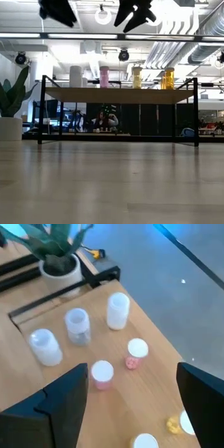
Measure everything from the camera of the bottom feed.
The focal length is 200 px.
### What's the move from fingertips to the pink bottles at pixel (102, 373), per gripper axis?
left: 0.028 metres / down: 0.071 metres / forward: 0.116 metres

